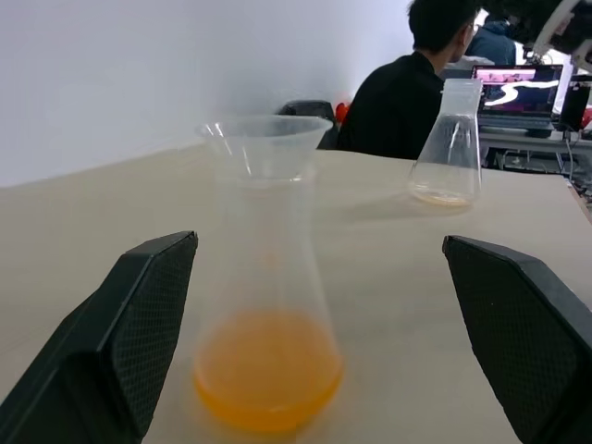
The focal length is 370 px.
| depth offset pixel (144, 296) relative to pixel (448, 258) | -1.5 inches. |
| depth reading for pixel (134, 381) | 2.5 inches. |
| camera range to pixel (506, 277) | 2.9 inches. |
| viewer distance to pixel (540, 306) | 2.5 inches. |
